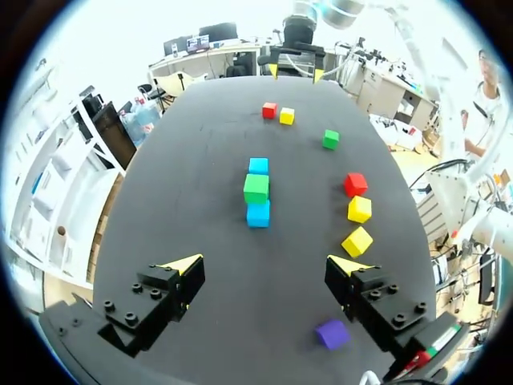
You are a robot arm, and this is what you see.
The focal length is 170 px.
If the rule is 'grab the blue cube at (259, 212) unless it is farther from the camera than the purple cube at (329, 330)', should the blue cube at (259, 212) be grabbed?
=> no
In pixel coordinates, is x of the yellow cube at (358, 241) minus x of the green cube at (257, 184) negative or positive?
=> positive
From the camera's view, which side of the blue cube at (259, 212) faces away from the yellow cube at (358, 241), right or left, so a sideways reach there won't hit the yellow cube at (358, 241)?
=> left
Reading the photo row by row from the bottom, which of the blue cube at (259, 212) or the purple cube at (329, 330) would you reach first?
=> the purple cube
